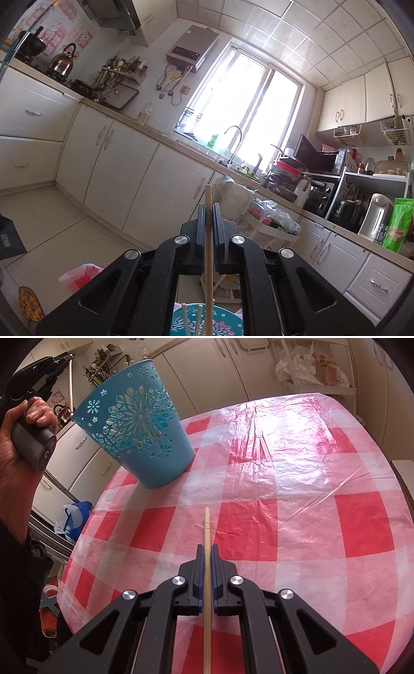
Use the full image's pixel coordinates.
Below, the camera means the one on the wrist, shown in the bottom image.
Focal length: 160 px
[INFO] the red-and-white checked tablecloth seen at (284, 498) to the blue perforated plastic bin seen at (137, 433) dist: 16.5 centimeters
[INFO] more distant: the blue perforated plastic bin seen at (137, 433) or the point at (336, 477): the blue perforated plastic bin seen at (137, 433)
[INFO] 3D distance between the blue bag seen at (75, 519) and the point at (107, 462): 72.3 centimeters
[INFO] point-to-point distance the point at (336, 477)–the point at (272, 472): 7.0 centimeters
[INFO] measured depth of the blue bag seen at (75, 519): 58.9 centimeters
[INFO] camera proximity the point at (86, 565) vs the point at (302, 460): the point at (302, 460)
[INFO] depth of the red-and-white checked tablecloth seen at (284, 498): 13.0 centimeters
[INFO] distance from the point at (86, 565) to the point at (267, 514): 27.1 centimeters
